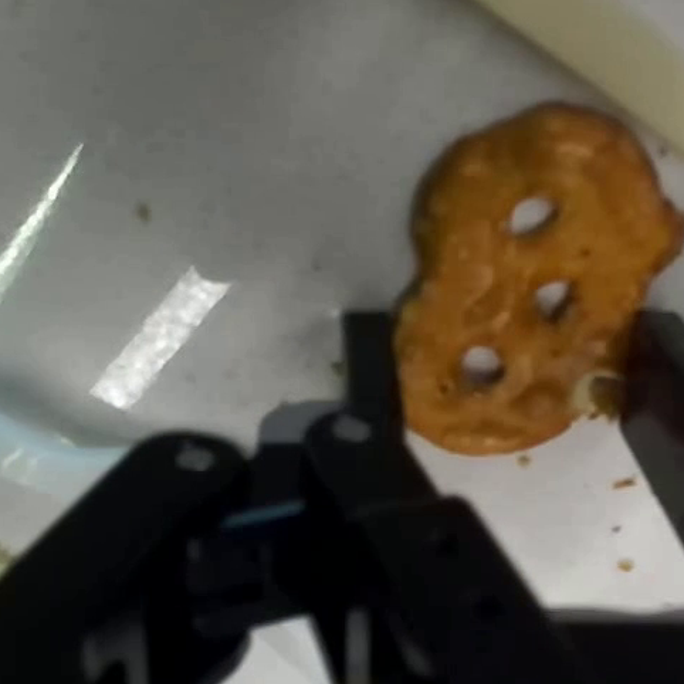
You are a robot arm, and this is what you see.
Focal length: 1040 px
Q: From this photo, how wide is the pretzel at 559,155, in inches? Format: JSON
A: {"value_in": 1.5}
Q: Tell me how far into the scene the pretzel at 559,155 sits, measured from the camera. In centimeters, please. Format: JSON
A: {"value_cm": 15.1}
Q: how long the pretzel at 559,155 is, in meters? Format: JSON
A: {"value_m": 0.059}
